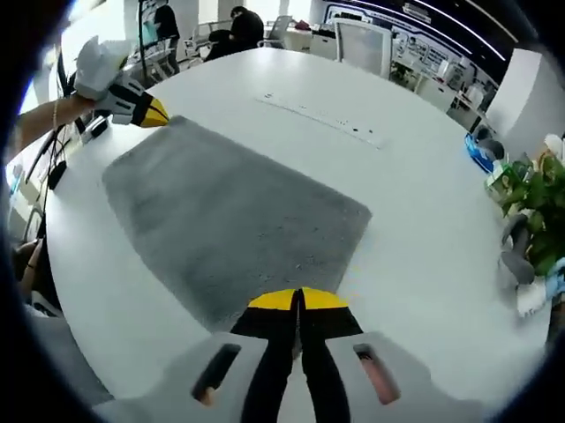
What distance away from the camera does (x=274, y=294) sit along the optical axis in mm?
97

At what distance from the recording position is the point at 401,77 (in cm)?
358.4

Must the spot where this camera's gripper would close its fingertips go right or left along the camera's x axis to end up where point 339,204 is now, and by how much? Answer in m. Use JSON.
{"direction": "right", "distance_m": 0.037}

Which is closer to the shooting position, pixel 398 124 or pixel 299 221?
pixel 299 221

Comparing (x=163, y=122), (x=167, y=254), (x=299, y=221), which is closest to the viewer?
(x=167, y=254)

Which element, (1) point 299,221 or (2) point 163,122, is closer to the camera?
(1) point 299,221

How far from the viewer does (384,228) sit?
0.657 feet

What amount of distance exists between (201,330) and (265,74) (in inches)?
23.07

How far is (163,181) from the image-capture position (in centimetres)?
19.0

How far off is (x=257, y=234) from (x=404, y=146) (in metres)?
0.321

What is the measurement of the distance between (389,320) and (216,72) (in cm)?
71.7

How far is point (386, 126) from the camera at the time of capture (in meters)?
0.339

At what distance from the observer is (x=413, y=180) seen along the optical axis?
0.834ft

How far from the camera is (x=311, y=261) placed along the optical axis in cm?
15.4

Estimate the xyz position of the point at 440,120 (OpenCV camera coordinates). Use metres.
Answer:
(0.546, -0.318, 0.471)

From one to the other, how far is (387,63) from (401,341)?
103.5cm

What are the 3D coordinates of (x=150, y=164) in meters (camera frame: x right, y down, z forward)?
(-0.204, -0.060, 0.206)

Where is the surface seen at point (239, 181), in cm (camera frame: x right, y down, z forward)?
(-5.9, -2.8, 20.0)

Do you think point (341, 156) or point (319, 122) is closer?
point (341, 156)

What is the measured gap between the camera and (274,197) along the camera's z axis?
189 mm

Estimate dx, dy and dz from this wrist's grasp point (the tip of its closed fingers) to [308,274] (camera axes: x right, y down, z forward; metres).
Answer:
(0.002, 0.001, 0.019)

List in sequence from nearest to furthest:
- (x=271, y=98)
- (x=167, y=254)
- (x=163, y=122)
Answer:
(x=167, y=254), (x=163, y=122), (x=271, y=98)

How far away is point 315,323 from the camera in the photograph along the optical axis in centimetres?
7.1

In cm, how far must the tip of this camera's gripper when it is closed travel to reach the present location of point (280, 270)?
2.9

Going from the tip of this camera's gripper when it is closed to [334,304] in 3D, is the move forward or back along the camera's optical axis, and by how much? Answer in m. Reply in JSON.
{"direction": "back", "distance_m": 0.042}

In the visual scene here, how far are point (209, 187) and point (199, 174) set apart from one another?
29 mm

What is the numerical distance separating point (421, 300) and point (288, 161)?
9.44 inches
